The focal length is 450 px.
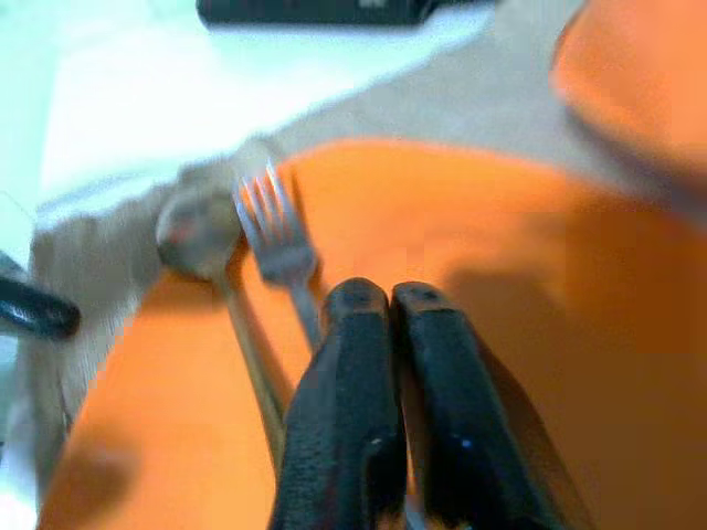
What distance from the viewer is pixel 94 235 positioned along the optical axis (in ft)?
0.77

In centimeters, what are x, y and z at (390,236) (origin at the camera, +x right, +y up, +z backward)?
(1.6, 0.9, -18.1)

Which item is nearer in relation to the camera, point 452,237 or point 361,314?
point 361,314

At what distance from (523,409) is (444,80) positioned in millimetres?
252

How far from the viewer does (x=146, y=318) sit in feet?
0.59

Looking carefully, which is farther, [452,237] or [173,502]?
[452,237]

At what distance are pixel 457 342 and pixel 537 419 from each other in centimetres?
1.5

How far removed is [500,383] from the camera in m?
0.06

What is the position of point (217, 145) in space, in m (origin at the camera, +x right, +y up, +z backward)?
(-0.087, 0.072, -0.285)

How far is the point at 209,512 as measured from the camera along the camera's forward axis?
126mm

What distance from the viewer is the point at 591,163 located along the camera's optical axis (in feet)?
0.64

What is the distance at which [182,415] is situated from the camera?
148 millimetres

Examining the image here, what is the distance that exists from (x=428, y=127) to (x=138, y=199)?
16.7 cm

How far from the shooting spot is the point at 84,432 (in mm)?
153

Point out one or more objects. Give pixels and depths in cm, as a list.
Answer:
- fork (277,247): 18.8 cm

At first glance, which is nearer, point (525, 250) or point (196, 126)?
point (525, 250)

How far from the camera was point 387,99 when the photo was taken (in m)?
0.27

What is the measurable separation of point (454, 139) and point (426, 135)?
16mm
